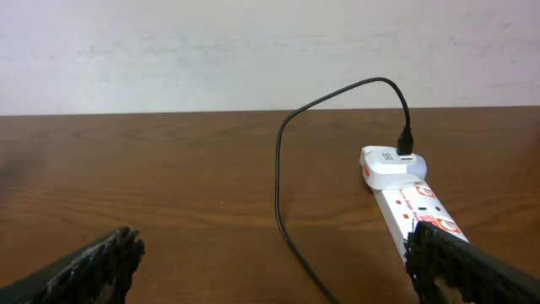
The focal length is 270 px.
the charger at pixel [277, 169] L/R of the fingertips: Right.
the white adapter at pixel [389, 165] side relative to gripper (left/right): Right.
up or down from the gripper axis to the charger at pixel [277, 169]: Down.
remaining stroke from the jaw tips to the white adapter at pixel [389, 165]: 0.215 m.
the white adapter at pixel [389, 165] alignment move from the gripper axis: Right 0.142 m and down 0.078 m.
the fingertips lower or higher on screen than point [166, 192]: Lower.
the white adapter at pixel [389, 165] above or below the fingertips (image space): Above.
